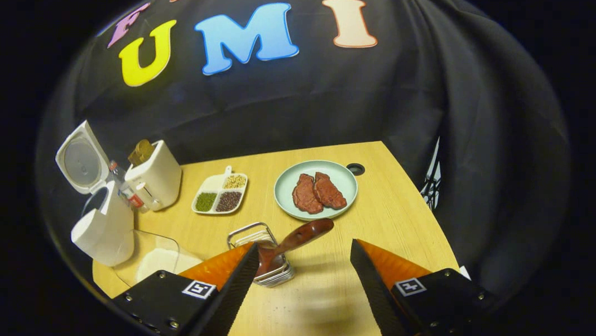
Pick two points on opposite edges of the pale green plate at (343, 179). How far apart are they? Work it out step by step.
True span ≈ 20.2 cm
Opposite edges: (274, 190), (357, 190)
Span in the image = 357 − 274 = 83 px
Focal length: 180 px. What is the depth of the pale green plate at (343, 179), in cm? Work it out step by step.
Depth = focal length × true span ÷ span in the image = 180 × 20.2 ÷ 83 = 43.8 cm
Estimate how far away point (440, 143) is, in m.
0.547
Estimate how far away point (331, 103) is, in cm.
57.8
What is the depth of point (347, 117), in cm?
60.7
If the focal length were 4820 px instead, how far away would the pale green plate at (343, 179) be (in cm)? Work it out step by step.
Depth = focal length × true span ÷ span in the image = 4820 × 20.2 ÷ 83 = 1173.1 cm
